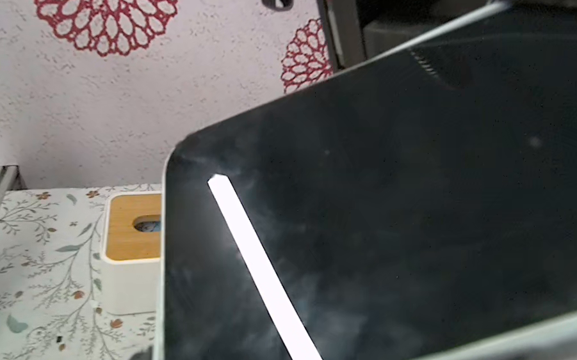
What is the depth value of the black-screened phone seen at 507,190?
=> 0.086 metres.
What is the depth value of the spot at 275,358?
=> 0.077 metres.
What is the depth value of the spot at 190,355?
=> 0.081 metres.
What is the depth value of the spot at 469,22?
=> 0.114 metres.
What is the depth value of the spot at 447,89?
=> 0.104 metres.
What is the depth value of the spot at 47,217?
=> 0.539 metres.
